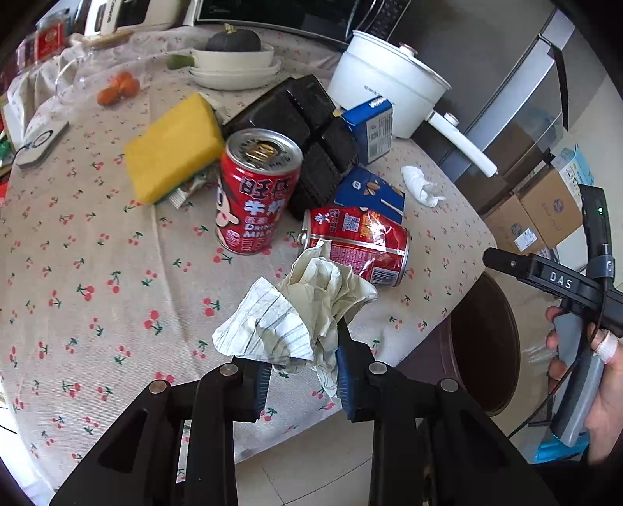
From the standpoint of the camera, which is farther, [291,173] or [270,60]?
[270,60]

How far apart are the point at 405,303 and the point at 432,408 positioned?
15.3 centimetres

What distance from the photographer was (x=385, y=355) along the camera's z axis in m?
0.184

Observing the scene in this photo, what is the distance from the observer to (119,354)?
11.9cm

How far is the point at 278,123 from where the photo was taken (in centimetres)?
16.4

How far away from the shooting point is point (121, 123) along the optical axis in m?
0.215

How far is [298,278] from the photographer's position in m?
0.116

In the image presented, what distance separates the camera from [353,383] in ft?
0.243

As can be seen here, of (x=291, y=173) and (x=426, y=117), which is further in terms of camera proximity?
(x=426, y=117)

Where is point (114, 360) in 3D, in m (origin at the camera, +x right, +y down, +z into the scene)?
(-0.131, 0.067, 0.115)

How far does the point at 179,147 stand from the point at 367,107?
19.5 centimetres

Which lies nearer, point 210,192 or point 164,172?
point 164,172

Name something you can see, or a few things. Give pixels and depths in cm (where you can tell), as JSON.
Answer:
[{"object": "yellow sponge", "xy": [175, 146], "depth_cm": 15.0}, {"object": "dented red can", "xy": [356, 245], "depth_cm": 17.4}, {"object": "upright red can", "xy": [255, 197], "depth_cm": 13.7}, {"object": "black tray", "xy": [308, 129], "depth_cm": 18.6}, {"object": "crumpled paper", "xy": [300, 308], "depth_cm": 9.4}, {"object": "cherry-print tablecloth", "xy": [97, 273]}]

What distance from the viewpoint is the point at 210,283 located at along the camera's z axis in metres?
0.171

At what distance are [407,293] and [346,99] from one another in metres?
0.392

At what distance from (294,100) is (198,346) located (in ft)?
0.686

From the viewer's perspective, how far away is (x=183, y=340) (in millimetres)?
143

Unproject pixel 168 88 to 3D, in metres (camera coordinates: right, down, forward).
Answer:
(-0.237, -0.303, 0.283)
